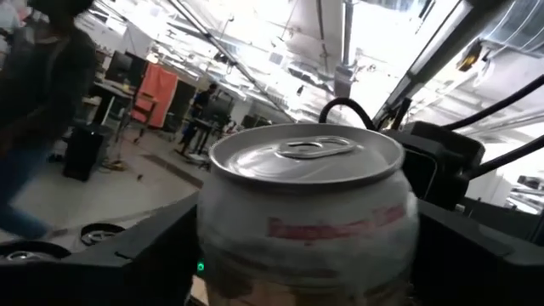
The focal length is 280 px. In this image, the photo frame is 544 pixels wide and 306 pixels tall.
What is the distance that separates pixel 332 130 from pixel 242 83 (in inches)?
215.62

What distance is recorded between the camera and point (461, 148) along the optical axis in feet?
0.707

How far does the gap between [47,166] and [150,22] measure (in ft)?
10.286

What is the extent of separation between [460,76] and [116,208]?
4.037 metres

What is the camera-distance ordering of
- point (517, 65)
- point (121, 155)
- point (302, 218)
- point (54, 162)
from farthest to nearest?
point (121, 155) → point (54, 162) → point (517, 65) → point (302, 218)

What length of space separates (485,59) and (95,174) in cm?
451.8

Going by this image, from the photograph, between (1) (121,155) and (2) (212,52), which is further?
(2) (212,52)

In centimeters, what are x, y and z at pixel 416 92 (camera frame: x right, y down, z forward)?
(139.0, -61.5, 267.5)

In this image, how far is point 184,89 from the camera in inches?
213.73

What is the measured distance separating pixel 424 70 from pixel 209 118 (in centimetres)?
415.3

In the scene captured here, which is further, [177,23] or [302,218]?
[177,23]

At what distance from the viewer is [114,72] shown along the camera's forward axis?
3.827 metres

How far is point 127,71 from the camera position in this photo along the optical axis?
12.854 feet

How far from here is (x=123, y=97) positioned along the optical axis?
390.8cm

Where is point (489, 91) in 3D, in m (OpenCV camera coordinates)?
(2.617, -0.775, 3.308)

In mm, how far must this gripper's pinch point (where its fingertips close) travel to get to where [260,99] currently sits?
5455

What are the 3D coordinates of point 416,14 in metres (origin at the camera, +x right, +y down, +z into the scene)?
(1.114, -1.099, 2.135)

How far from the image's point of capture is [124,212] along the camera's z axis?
2.777 metres

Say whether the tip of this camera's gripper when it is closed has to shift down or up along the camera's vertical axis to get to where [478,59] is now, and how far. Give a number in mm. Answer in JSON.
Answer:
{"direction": "up", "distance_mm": 1015}

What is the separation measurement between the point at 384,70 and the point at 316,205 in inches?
161.43

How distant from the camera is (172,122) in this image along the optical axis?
5.585 m

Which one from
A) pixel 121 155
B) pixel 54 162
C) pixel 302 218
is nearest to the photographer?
pixel 302 218

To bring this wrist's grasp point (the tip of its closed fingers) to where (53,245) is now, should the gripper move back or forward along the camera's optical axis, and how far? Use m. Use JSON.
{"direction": "forward", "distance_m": 0.119}

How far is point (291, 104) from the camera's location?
5337 mm

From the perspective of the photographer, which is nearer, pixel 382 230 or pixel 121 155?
pixel 382 230

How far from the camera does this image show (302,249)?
0.203ft

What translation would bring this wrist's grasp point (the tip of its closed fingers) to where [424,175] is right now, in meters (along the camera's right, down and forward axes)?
(0.084, -0.006, 0.061)
